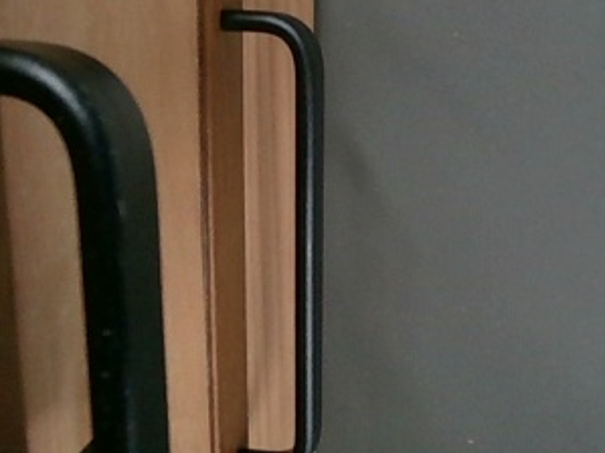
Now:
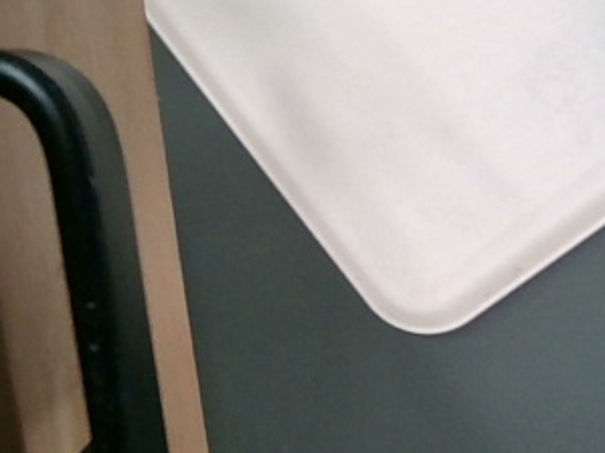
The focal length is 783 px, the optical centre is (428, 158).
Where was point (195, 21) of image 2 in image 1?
out of view
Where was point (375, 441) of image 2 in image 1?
out of view
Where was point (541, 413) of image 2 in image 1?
out of view
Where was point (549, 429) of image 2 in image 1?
out of view
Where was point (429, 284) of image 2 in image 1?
out of view
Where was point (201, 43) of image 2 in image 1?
out of view
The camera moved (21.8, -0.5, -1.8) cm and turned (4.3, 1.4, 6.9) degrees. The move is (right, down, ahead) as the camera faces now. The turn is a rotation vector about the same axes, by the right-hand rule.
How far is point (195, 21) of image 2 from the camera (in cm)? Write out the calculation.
In image 1: out of view, so can't triangulate
Depth ≈ 38.1 cm
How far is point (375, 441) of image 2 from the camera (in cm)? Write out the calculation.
In image 1: out of view, so can't triangulate
Depth ≈ 40.5 cm
